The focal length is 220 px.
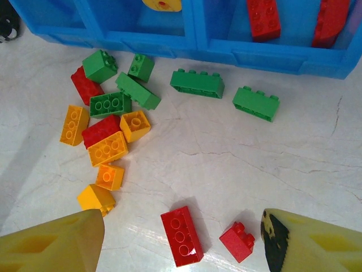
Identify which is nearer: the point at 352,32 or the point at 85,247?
the point at 85,247

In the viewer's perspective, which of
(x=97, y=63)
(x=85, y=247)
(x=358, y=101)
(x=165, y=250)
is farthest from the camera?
(x=97, y=63)

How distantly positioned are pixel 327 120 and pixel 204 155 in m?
0.146

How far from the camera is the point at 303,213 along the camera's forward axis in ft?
0.793

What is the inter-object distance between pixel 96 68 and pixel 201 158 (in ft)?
0.690

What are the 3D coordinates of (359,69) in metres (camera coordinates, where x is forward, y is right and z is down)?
(0.239, 0.196, -0.073)

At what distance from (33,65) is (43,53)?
3.4 centimetres

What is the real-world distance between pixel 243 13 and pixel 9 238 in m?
0.326

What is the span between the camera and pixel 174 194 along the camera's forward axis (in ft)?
0.985

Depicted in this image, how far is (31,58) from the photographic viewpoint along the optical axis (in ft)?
1.484

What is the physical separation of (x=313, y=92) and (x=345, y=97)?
31 mm

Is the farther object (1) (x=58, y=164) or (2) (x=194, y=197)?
(1) (x=58, y=164)

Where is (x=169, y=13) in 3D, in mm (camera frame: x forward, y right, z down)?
(336, -14, -188)

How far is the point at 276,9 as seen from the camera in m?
0.258

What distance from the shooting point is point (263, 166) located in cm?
26.3

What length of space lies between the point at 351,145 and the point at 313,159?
39 millimetres

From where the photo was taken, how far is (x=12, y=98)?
0.459m

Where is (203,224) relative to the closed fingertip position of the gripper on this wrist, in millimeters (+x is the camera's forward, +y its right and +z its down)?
(188, 30, 76)

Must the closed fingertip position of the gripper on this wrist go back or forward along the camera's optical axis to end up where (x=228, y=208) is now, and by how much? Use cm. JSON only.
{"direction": "forward", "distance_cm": 17.9}

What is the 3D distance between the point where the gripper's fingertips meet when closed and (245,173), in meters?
0.194

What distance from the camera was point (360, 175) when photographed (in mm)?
227

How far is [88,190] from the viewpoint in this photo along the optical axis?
0.316m

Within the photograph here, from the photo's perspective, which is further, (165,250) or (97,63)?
(97,63)

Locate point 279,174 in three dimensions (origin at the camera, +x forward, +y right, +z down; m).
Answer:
(0.256, 0.117, 0.043)

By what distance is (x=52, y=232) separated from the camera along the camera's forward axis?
0.070 metres

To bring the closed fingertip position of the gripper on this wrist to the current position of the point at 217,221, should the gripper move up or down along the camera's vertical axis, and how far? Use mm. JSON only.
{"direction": "down", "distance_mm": 70}

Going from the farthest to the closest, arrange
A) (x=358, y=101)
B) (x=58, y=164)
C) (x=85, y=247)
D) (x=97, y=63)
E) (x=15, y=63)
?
(x=15, y=63)
(x=58, y=164)
(x=97, y=63)
(x=358, y=101)
(x=85, y=247)
